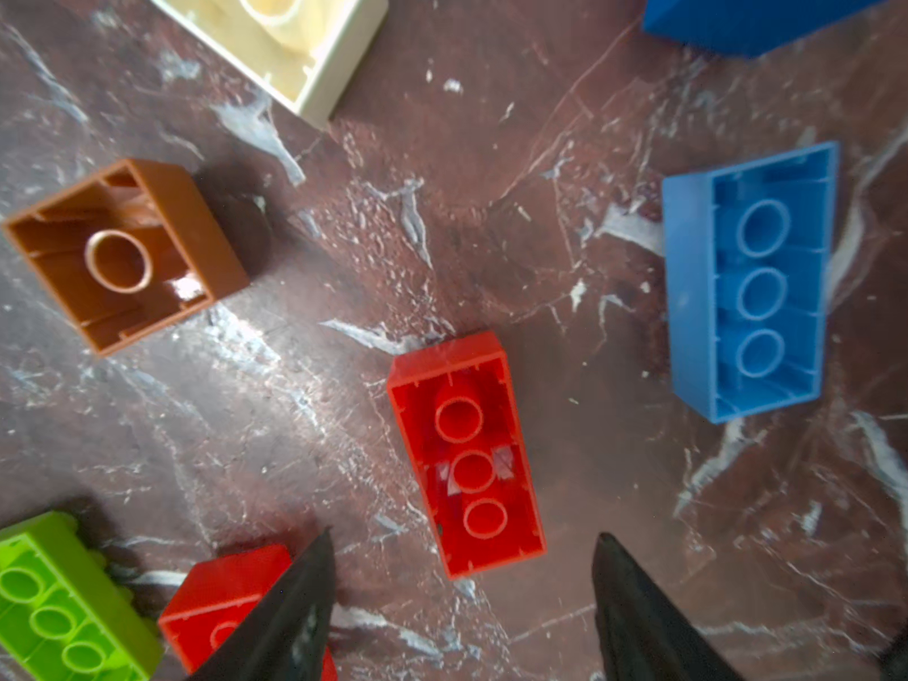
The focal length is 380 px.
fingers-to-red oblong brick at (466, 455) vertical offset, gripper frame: up 1.1cm
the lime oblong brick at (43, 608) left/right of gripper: left
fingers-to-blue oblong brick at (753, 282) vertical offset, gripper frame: up 5.3cm
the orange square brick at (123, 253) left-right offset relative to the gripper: left 8.1cm
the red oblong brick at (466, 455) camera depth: 10.8cm
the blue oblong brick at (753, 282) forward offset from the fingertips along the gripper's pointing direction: 3.8cm
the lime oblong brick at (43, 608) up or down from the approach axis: down
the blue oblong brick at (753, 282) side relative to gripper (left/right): right
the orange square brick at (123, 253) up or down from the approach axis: up
